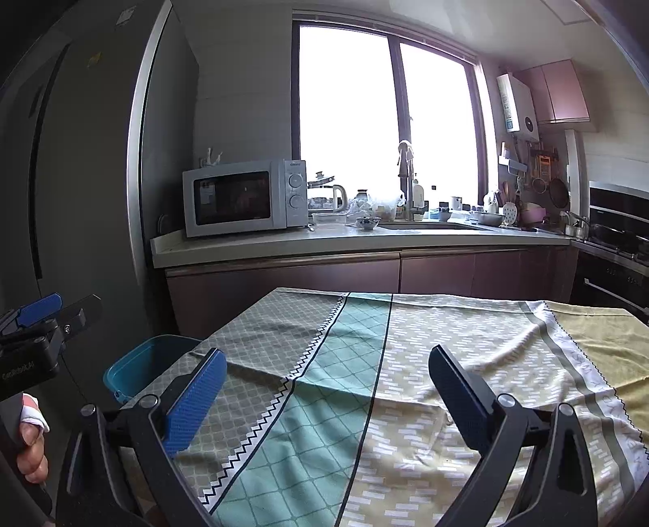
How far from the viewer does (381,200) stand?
1210 mm

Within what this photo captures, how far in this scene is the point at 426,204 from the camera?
1.308m

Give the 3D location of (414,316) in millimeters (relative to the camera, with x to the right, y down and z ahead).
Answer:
(149, 60, 399)

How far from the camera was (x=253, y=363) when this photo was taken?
0.285 m

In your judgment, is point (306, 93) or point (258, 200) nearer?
point (258, 200)

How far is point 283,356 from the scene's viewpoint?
1.004 feet

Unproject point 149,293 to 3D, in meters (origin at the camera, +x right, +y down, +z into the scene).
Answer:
(-0.504, 0.034, 0.582)

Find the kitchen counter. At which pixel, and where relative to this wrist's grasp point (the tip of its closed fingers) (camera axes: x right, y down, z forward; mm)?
[364, 239], offset (113, -159, 591)

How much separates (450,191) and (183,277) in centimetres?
156.4

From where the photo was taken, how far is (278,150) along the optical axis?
3.640 ft

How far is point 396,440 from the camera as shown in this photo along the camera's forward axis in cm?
17.7

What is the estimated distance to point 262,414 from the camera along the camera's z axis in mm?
212

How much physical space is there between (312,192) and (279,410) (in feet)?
3.583

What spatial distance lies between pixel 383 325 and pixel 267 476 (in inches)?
11.13

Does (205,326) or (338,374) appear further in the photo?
(205,326)

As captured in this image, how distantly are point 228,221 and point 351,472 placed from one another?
0.833m

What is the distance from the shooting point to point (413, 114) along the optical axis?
1.298 meters

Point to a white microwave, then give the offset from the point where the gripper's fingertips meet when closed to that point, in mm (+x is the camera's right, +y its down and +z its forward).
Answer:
(243, 199), offset (-285, -320, 668)

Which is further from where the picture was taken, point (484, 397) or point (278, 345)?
point (278, 345)
